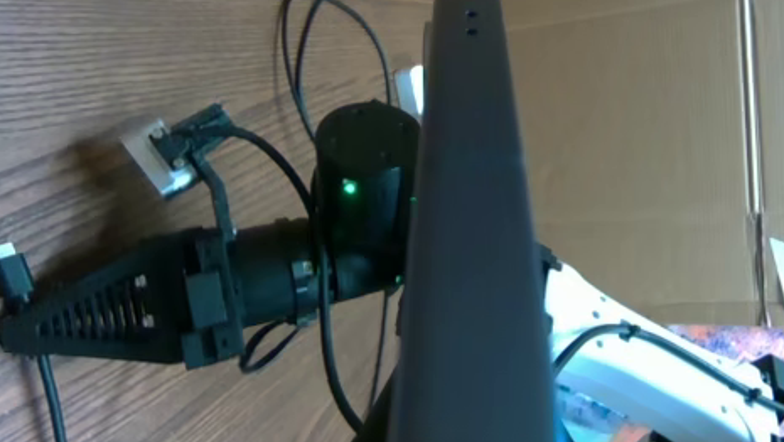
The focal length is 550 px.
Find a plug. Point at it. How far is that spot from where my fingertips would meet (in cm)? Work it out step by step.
Where the fingertips would meet: at (468, 365), depth ≈ 9.5 cm
Plug: at (12, 277), depth ≈ 27.2 cm
Ahead = object depth - fingertip depth = 27.2 - 9.5 = 17.7 cm
Right of the fingertips ≈ -23.0 cm
Down from the fingertips ≈ 1.9 cm
Distance = √(ahead² + right² + down²) = √(17.7² + (-23.0)² + 1.9²) = 29.1 cm
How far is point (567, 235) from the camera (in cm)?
109.5
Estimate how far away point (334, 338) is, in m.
0.517
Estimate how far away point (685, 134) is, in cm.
97.3
